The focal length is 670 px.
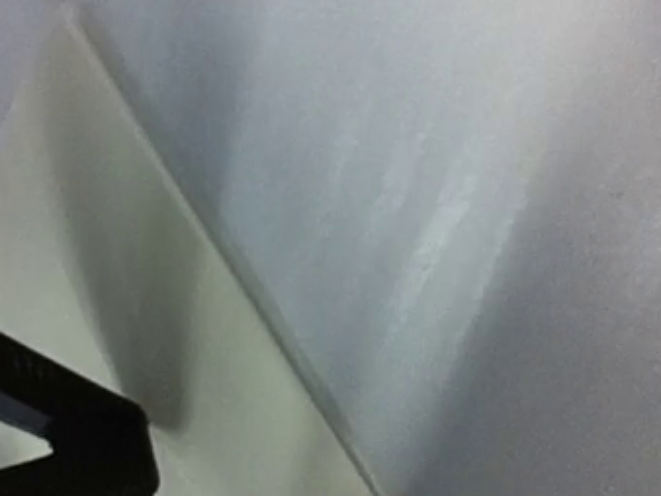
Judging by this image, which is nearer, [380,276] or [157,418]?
[380,276]

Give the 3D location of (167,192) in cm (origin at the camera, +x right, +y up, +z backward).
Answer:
(-2.0, 0.7, -8.1)

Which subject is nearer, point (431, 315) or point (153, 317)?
point (431, 315)

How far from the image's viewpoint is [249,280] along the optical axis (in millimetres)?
76

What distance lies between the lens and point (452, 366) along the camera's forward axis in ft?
0.210

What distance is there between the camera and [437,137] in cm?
5.9

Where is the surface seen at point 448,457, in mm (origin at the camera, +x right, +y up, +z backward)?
(12, -22, -67)

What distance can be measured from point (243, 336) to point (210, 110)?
2.7 cm

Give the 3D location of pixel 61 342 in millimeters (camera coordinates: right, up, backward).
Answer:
(-45, -15, -105)

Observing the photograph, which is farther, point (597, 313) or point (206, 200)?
point (206, 200)

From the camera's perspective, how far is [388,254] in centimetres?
6.5

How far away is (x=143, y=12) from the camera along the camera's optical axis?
76 millimetres

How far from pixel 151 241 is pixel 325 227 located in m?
0.027

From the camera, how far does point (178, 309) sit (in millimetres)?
84

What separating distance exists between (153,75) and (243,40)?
0.049 ft

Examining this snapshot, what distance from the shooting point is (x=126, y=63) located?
8.0cm

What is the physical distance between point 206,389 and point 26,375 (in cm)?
2.5

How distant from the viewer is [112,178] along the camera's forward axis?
86 mm

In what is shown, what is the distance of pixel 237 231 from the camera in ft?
0.248
